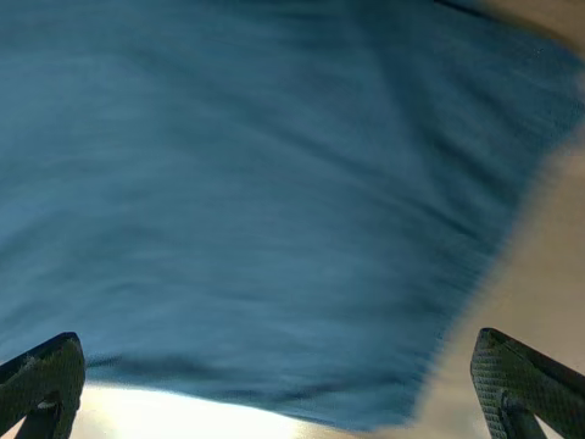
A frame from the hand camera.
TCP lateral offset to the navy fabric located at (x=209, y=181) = left: 0.039 m
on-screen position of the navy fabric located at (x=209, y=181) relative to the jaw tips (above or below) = above
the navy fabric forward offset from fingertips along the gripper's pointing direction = 0.147 m
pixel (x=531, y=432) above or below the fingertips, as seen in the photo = below
